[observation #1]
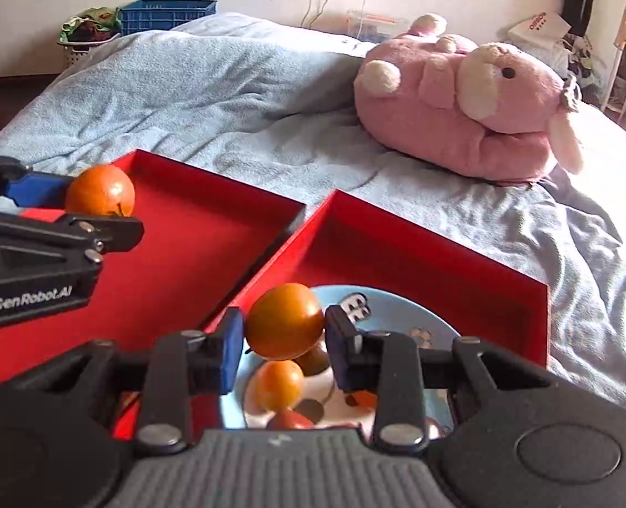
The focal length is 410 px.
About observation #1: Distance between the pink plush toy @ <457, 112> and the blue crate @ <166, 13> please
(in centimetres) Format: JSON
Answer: {"estimate_cm": 164}
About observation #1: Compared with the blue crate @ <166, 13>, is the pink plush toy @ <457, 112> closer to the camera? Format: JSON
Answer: {"estimate": true}
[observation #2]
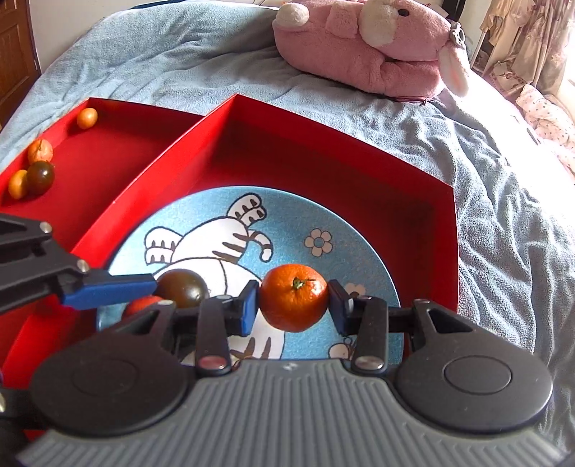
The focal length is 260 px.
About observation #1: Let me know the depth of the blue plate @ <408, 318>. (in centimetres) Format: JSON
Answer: {"estimate_cm": 34}
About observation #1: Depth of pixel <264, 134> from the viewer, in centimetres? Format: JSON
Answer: {"estimate_cm": 61}
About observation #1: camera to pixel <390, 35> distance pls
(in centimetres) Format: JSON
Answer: {"estimate_cm": 183}
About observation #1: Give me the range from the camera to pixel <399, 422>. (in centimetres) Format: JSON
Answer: {"estimate_cm": 6}
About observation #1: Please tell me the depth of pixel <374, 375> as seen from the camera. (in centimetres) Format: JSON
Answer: {"estimate_cm": 10}
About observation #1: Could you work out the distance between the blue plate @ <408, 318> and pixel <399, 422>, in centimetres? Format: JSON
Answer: {"estimate_cm": 29}
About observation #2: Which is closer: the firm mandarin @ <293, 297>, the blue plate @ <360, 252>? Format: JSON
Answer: {"estimate": "firm mandarin"}
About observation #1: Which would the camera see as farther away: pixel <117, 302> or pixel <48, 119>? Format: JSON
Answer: {"estimate": "pixel <48, 119>"}
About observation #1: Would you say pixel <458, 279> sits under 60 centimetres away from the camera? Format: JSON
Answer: {"estimate": true}
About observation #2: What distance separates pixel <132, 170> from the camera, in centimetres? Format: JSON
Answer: {"estimate_cm": 24}
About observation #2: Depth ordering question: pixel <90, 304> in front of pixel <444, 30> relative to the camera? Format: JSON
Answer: {"estimate": true}
